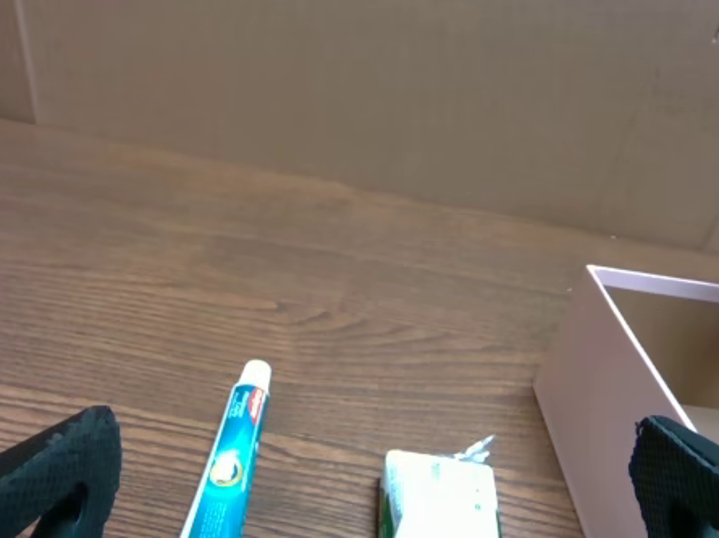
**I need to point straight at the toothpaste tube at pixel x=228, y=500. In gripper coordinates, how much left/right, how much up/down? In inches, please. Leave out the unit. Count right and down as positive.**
[-2.7, 5.5]

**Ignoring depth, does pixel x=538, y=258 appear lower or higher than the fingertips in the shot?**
higher

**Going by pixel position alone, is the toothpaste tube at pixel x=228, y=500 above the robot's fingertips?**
no

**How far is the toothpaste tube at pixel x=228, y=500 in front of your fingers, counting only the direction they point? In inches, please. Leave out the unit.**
3.7

